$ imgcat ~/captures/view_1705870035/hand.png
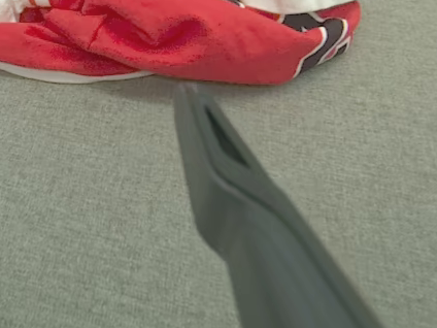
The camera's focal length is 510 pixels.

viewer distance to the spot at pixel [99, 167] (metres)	0.219
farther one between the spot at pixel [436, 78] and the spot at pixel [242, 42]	spot at pixel [436, 78]
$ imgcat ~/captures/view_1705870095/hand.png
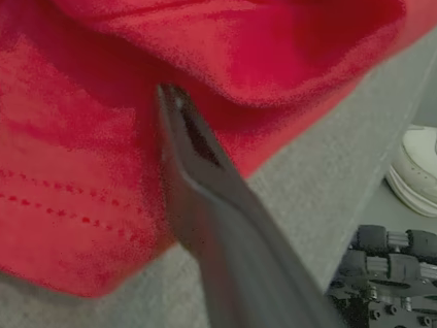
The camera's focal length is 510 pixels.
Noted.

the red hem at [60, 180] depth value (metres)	0.098
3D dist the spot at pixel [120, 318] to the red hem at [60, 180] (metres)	0.031
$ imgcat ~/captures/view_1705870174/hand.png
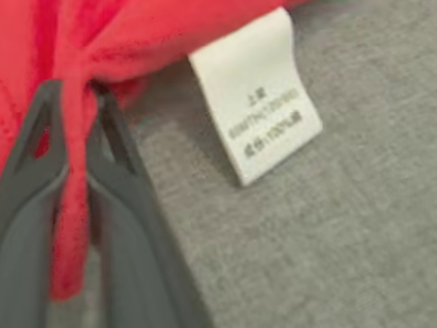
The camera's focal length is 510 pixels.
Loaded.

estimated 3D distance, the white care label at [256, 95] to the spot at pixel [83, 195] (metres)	0.048
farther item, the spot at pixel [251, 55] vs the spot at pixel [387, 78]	spot at pixel [387, 78]
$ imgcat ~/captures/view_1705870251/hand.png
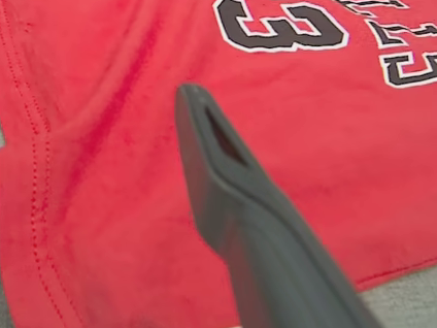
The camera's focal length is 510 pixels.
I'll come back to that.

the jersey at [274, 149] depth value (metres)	0.224
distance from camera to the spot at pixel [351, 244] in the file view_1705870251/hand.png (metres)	0.209
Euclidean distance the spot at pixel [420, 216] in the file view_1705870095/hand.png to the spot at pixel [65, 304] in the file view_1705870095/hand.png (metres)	0.756
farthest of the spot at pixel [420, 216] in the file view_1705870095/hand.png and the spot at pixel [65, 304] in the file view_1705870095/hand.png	spot at pixel [420, 216] in the file view_1705870095/hand.png
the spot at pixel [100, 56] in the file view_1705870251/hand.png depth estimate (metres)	0.223
